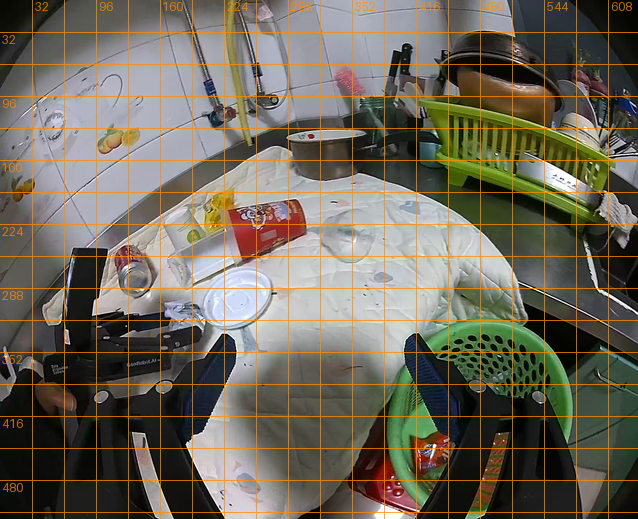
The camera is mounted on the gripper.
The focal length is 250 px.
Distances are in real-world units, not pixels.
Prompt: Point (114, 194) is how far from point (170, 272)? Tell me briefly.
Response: Estimated: 23.0 cm.

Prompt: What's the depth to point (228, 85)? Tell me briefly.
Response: It's roughly 44.8 cm from the lens.

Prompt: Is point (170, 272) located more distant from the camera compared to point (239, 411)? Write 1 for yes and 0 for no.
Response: 1

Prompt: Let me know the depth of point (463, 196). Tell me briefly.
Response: Close to 40.3 cm.

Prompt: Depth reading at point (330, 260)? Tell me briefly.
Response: That's 32.3 cm.

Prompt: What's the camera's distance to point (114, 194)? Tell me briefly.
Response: I'd estimate 36.1 cm.

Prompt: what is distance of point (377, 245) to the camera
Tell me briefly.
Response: 32.7 cm, roughly.

